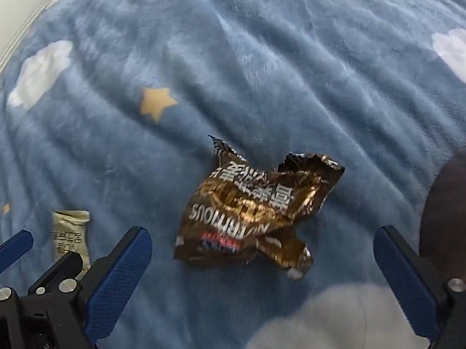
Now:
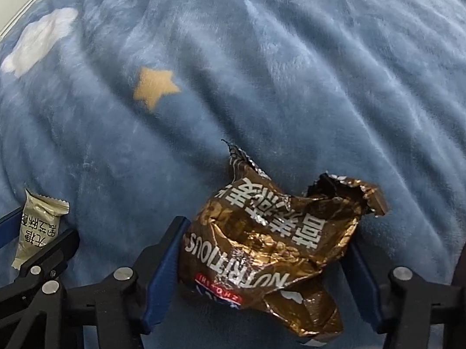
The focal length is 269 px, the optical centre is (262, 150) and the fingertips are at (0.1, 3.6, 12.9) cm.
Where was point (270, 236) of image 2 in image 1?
[253, 202]
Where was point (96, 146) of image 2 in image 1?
[116, 155]
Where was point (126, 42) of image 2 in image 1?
[125, 67]
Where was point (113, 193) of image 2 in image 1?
[135, 189]
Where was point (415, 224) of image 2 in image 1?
[373, 180]
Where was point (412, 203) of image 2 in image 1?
[370, 165]
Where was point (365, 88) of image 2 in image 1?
[324, 80]
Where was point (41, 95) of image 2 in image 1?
[56, 121]
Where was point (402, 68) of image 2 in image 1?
[356, 58]
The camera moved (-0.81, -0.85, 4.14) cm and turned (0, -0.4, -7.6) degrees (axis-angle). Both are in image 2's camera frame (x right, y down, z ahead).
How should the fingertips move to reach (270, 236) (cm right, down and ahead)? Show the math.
In image 1: (253, 202)
Lens distortion: too large to triangulate
Depth by eye ≈ 8.9 cm
Right of the camera ≈ 0.3 cm
Down from the camera ≈ 3.0 cm
From the fingertips = (right, down, depth) − fingertips = (0.3, 3.0, 8.9) − (0.1, 3.6, 12.9) = (0.2, -0.6, -4.0) cm
Between the fingers? maybe
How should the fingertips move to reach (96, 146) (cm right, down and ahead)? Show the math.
In image 1: (116, 155)
Lens distortion: too large to triangulate
Depth by eye ≈ 14.6 cm
Right of the camera ≈ -10.4 cm
Down from the camera ≈ -0.3 cm
From the fingertips = (right, down, depth) − fingertips = (-10.4, -0.3, 14.6) − (0.1, 3.6, 12.9) = (-10.5, -3.9, 1.7) cm
Between the fingers? no
